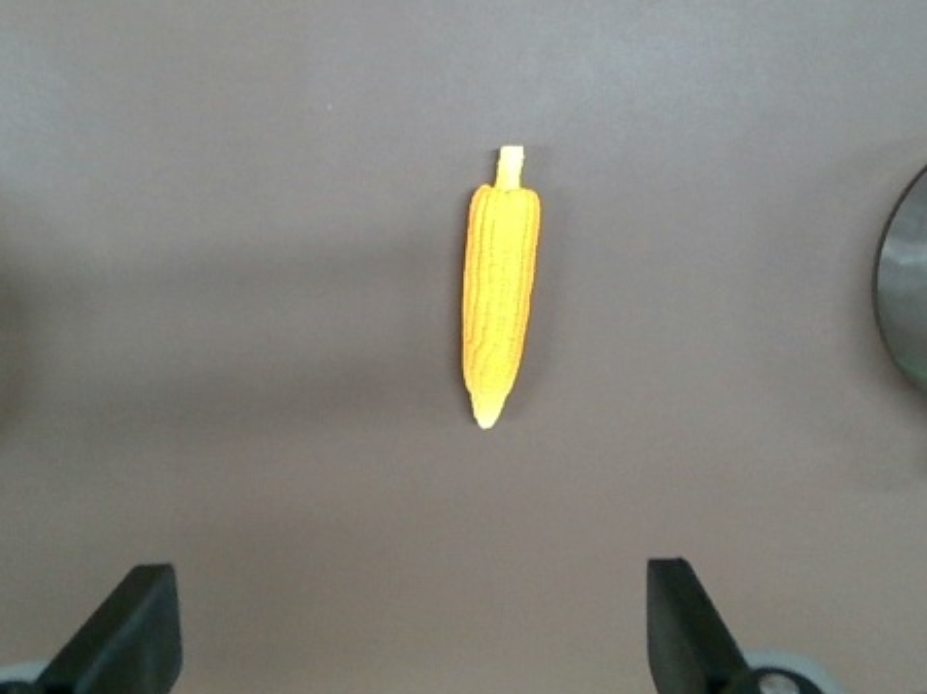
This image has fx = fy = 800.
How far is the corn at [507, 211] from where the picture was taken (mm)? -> 557 millimeters.
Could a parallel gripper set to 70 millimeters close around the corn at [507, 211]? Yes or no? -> Yes.
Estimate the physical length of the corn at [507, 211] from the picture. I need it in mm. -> 207 millimeters.
